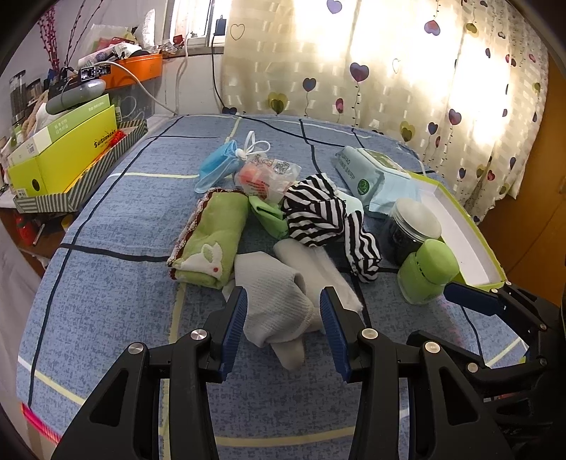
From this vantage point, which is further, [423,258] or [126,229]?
[126,229]

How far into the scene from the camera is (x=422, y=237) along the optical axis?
0.203m

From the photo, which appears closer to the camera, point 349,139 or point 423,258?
point 423,258

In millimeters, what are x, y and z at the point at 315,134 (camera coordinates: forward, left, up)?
(517, -88, 268)

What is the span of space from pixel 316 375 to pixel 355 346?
97 millimetres

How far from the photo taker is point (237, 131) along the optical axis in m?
0.452

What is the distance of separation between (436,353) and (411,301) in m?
0.168

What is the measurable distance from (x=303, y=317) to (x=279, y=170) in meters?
0.156

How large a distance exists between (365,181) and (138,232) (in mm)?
307

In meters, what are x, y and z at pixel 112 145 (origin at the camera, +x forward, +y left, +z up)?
(0.357, 0.390, 0.212)

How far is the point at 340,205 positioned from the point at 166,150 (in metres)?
0.332

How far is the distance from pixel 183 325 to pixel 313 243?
13.9 cm

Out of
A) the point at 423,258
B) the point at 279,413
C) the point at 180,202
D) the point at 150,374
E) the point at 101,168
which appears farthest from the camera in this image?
the point at 101,168

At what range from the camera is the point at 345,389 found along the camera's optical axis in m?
0.137

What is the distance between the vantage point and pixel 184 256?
0.172 metres

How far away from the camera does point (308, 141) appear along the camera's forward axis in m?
0.484

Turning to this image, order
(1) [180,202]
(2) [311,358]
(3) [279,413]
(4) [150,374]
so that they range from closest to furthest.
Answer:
1. (4) [150,374]
2. (3) [279,413]
3. (2) [311,358]
4. (1) [180,202]

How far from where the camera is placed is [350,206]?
0.228 m

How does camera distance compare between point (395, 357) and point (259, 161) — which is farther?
point (259, 161)

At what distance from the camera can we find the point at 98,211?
214 millimetres

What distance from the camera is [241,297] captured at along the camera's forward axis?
110 millimetres

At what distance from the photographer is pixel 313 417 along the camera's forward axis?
12.0cm

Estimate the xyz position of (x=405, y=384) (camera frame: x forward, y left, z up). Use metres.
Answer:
(0.140, -0.113, -0.134)
